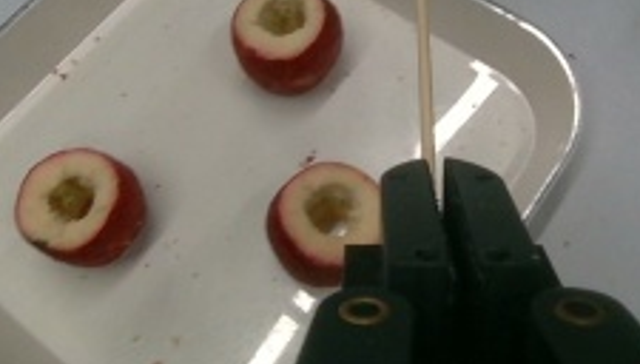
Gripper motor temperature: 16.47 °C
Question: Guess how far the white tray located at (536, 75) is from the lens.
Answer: The depth is 16.7 cm.

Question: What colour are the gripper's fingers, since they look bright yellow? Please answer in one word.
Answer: Black.

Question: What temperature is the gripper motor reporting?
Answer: 16.47 °C

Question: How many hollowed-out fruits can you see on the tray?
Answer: Three hollowed-out fruits.

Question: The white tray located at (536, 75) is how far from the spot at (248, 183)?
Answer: Around 8.5 cm.

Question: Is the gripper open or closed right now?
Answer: The gripper is closed, or very nearly so, around a thin stick.

